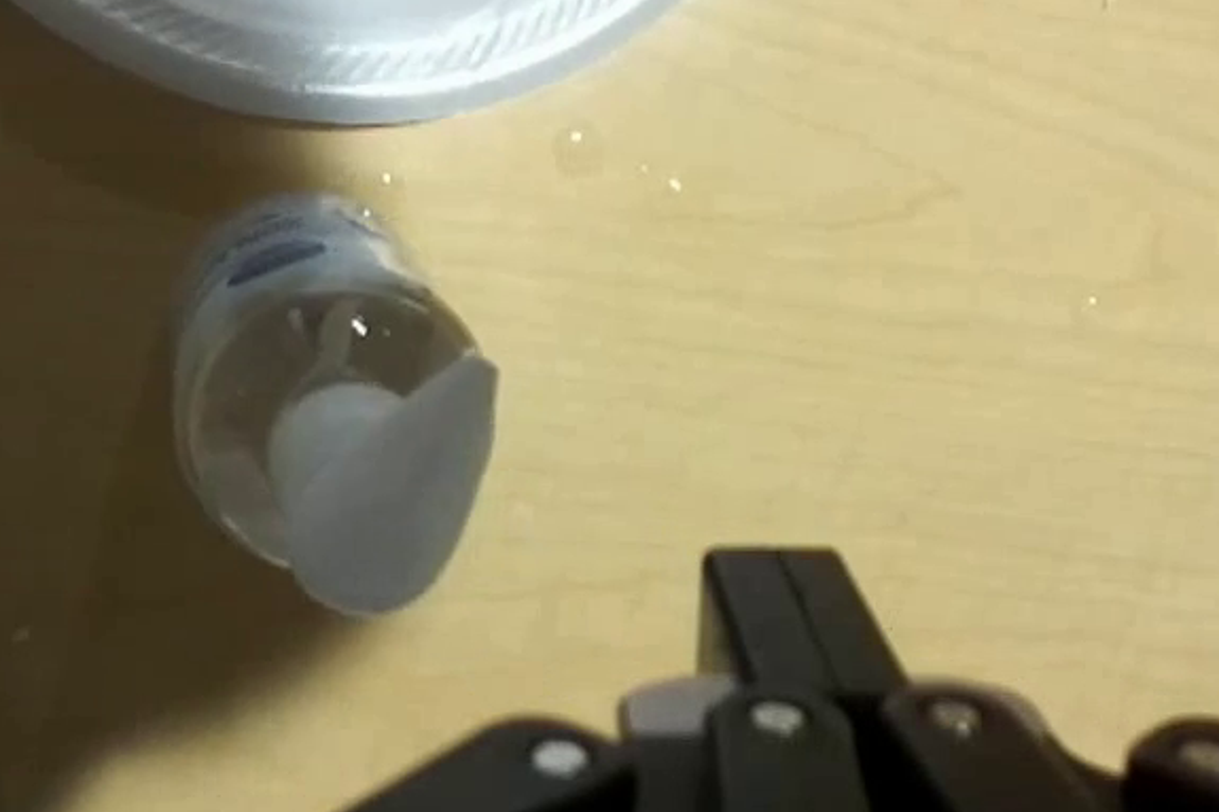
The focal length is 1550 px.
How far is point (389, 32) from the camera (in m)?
0.340
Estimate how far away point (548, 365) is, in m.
0.390
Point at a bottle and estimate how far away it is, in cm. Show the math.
Position in the image: (338, 376)
Edges: (205, 506), (444, 306)
Size in pixels = sqrt((444 - 205)^2 + (506 - 306)^2) = 312 px
Physical size ≈ 5.4 cm
Distance = focal length * physical size / size in pixels = 1550 * 5.4 / 312 = 26.8 cm
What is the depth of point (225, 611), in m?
0.393
